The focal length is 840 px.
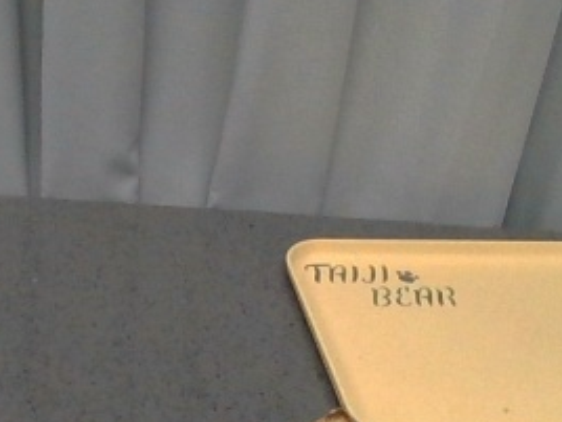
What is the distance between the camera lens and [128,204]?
733mm

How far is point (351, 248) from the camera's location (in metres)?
0.693

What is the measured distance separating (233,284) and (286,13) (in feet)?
0.681

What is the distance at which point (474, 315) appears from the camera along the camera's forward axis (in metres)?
0.643

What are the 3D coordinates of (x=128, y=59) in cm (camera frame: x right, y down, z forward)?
(-12.0, -11.8, 66.0)

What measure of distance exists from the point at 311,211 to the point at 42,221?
23.4 centimetres

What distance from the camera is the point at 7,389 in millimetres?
486

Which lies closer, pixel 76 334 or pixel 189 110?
pixel 76 334

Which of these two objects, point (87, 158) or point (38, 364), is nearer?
point (38, 364)

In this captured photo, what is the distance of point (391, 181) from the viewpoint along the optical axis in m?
0.749

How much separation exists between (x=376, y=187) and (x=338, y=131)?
0.065 metres

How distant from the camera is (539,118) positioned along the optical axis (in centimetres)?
76.0

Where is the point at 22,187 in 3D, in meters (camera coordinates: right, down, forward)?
(-0.224, -0.021, 0.707)

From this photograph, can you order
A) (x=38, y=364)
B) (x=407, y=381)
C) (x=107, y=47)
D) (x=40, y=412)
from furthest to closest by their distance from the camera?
1. (x=107, y=47)
2. (x=407, y=381)
3. (x=38, y=364)
4. (x=40, y=412)

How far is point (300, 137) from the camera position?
71.4 centimetres

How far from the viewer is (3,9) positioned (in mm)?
630

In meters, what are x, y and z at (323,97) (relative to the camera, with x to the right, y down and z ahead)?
(0.032, -0.089, 0.699)

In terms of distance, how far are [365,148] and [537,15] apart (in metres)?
0.159

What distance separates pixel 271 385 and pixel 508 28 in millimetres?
342

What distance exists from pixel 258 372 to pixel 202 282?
11.3cm

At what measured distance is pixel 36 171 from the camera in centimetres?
70.8

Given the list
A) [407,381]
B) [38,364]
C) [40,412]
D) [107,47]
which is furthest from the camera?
[107,47]

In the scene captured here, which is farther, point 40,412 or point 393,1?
point 393,1
